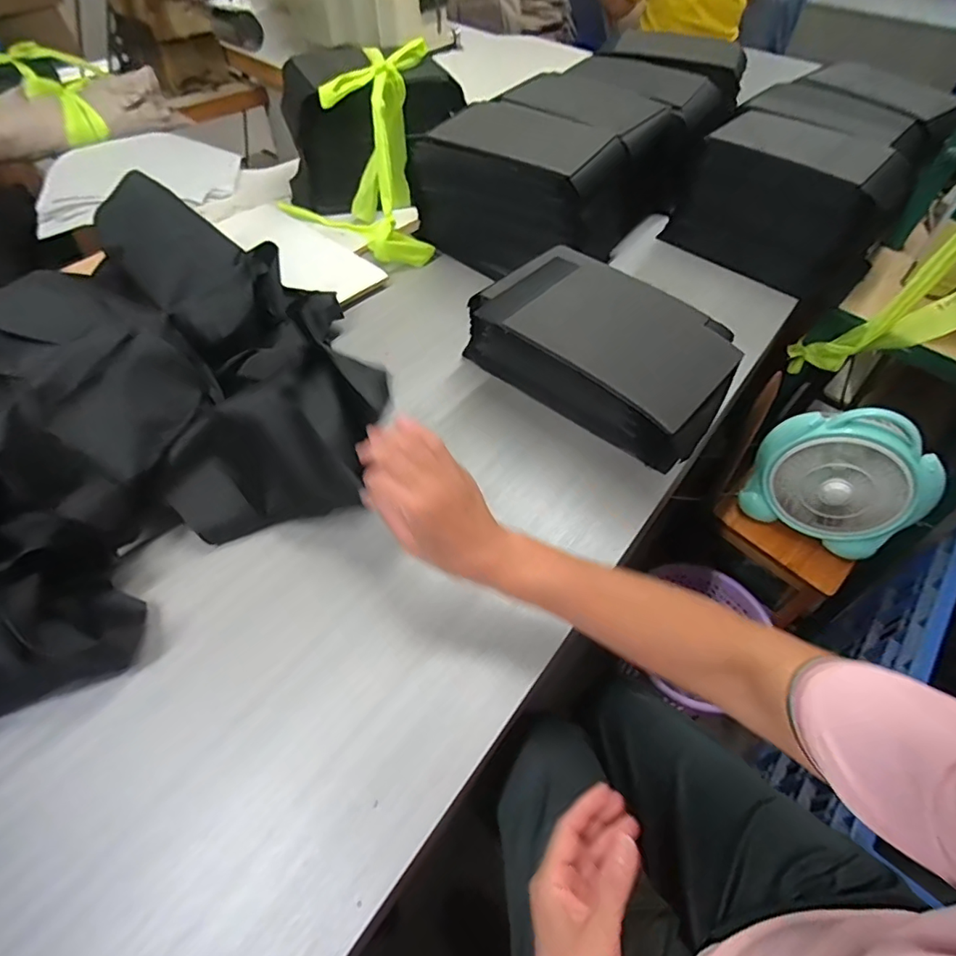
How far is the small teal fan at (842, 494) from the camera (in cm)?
82.3
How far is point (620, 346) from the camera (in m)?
0.559
